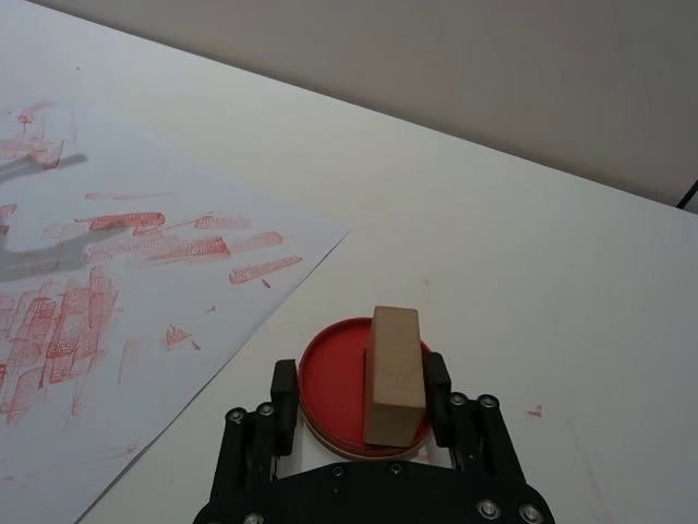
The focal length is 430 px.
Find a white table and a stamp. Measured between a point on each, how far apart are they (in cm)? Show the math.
White table: at (524, 241), depth: about 28.1 cm
Stamp: at (393, 372), depth: about 15.8 cm
Difference across the image: about 11.2 cm
Depth difference = 28.1 - 15.8 = 12.3 cm
Distance = sqrt(difference across the image^2 + depth difference^2) = sqrt(11.2^2 + 12.3^2) = 16.6 cm
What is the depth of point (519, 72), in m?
0.330
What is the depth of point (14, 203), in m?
0.260
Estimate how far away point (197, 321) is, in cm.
21.4
